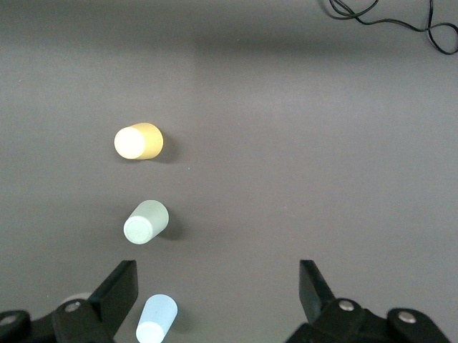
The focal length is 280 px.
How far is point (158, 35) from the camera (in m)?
0.54
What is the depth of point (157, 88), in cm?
56.0
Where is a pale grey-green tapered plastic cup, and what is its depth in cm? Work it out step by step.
Pixel: (148, 219)
Opposite edges: (134, 210), (157, 234)
Span in pixels = √((157 − 134)² + (234 − 210)²) = 33 px
True span ≈ 6.5 cm
Depth = focal length × true span ÷ span in pixels = 280 × 6.5 ÷ 33 = 55.2 cm
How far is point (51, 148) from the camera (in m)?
0.58
